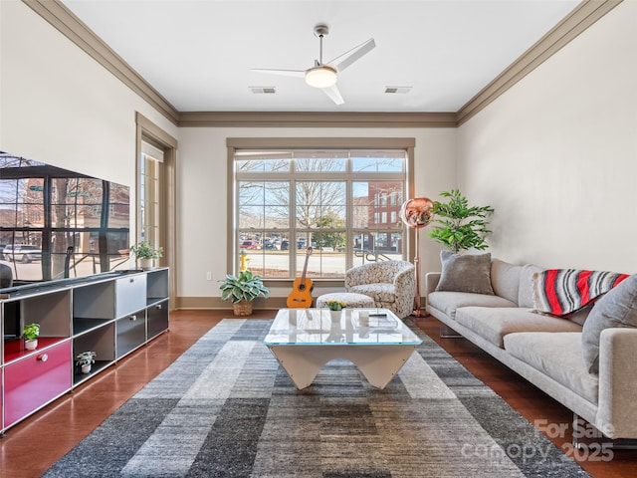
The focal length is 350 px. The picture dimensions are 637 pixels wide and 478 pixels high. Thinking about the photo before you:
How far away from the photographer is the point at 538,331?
2.39 m

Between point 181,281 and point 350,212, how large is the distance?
269cm

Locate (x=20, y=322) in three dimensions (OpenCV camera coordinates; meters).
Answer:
(-1.94, 0.54, 2.26)

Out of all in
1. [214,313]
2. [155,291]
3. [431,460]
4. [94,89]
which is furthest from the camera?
[214,313]

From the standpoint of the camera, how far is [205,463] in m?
1.60

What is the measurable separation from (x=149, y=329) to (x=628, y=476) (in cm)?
366

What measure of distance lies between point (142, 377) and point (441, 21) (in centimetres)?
373

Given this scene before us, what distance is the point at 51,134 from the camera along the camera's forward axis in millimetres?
2648

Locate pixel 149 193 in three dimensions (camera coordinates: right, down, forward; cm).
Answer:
(-228, -61, 468)

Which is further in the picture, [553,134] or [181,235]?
[181,235]

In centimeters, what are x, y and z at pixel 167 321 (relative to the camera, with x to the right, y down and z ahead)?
(-170, 93, 392)

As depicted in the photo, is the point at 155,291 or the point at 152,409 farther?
the point at 155,291

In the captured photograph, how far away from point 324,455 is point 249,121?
4491 mm

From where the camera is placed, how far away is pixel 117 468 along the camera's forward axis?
1567 millimetres

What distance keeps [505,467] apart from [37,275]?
287 centimetres

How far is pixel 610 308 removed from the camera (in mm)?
1742

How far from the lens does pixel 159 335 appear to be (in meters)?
3.76

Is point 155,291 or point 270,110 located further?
point 270,110

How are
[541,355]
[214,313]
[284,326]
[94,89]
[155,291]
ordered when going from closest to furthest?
[541,355], [284,326], [94,89], [155,291], [214,313]

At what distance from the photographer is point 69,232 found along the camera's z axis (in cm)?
251

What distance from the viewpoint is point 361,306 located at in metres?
3.90

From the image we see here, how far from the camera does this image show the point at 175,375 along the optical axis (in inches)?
104

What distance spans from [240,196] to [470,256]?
3294 millimetres
